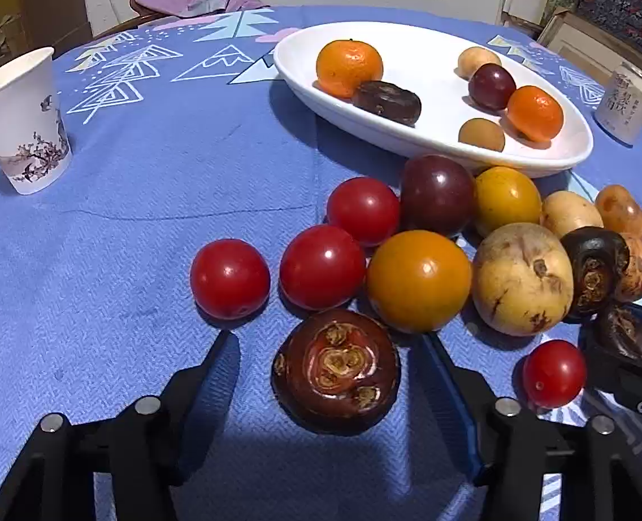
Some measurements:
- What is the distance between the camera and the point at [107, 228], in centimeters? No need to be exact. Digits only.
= 16
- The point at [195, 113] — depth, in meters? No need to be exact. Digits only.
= 0.23
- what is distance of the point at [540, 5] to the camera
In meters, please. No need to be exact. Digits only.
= 0.98
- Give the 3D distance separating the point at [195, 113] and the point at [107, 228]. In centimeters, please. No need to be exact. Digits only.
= 12
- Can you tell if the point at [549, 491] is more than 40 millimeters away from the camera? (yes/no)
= Yes
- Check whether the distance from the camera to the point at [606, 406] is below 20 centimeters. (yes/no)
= Yes
